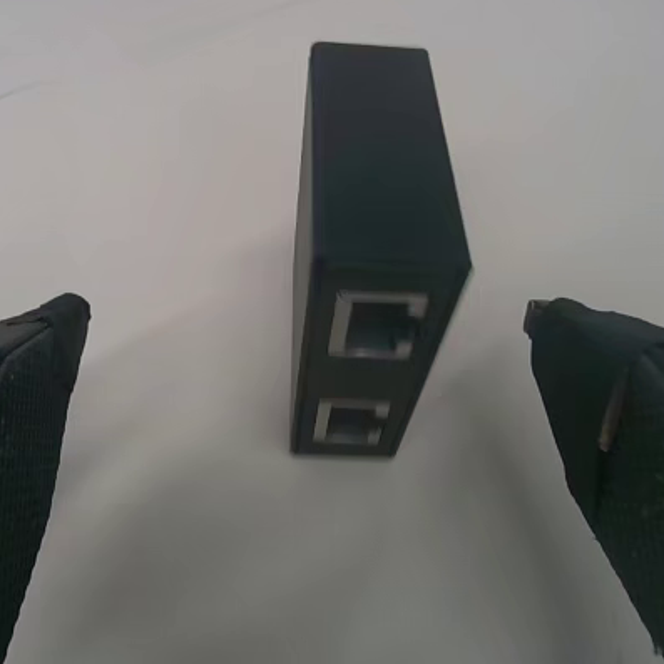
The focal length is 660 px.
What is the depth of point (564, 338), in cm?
9.0
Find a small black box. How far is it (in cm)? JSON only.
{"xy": [373, 241], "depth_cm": 8.2}
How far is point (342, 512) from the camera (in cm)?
11.7
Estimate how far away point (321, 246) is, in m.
0.082
